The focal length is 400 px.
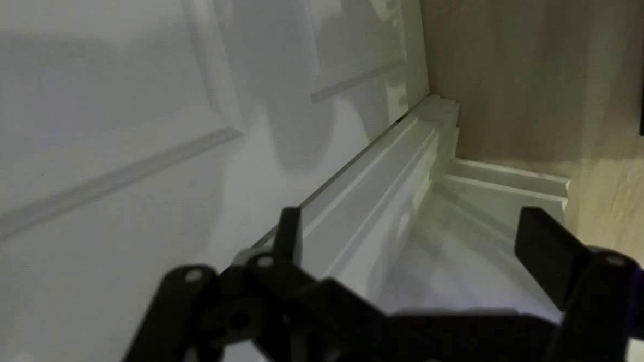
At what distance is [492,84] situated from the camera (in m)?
1.265

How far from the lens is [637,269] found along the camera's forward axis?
0.111 metres

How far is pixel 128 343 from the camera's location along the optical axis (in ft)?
1.122

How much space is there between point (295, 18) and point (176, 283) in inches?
21.06

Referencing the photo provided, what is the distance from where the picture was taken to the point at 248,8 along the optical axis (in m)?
0.470

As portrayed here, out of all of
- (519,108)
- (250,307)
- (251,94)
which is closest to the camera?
(250,307)

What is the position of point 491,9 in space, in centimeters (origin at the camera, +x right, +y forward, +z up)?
(50.6, 117.7, 51.2)

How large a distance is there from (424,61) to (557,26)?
38.4 centimetres

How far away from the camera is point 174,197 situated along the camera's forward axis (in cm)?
38.3

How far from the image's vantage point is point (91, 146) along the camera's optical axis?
31.4 cm

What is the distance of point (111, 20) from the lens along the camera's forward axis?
0.325 meters

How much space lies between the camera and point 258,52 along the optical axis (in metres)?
0.491

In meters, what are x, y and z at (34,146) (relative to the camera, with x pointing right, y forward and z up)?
(-0.197, 0.279, 0.023)

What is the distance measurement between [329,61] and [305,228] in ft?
0.980

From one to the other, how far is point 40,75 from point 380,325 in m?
0.304

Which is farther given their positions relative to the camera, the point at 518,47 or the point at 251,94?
the point at 518,47

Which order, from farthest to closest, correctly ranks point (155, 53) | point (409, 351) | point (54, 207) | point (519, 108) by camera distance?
point (519, 108) → point (155, 53) → point (54, 207) → point (409, 351)

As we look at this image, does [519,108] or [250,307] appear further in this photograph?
[519,108]

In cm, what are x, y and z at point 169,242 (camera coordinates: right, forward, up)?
(-14.3, 37.9, -5.7)

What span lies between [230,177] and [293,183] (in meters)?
0.136

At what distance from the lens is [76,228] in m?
0.304

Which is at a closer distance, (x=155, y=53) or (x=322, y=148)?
(x=155, y=53)

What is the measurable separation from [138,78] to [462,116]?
1.193 m
